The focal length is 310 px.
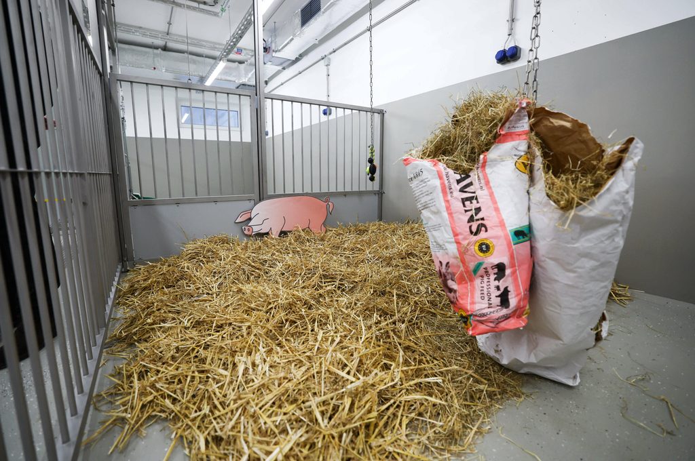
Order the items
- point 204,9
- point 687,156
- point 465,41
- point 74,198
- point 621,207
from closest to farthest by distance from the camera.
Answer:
1. point 621,207
2. point 74,198
3. point 687,156
4. point 465,41
5. point 204,9

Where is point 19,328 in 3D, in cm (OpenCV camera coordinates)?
(-140, 42, 133)

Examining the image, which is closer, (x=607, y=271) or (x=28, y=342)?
(x=28, y=342)

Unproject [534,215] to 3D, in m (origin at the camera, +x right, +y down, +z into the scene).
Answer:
(0.65, -0.05, 1.08)

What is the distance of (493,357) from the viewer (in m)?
1.35

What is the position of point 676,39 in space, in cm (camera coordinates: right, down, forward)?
(198, -115, 188)

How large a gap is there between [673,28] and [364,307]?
2496mm

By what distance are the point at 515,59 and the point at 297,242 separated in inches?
98.2

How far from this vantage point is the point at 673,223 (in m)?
2.01

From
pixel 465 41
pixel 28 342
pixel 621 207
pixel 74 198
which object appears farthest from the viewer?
pixel 465 41

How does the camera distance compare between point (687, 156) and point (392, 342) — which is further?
point (687, 156)

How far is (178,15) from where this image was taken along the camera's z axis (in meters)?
5.20

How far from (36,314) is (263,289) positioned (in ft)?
3.39

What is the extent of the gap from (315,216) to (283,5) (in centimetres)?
379

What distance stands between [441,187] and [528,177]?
296 millimetres

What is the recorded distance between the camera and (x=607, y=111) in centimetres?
219

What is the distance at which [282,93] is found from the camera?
7312 millimetres

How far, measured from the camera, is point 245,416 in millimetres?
1007

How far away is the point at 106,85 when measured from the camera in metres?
2.36

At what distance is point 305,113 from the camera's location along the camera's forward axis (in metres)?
6.67

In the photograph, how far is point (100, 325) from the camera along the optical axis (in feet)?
4.79

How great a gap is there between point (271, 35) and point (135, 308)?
576cm
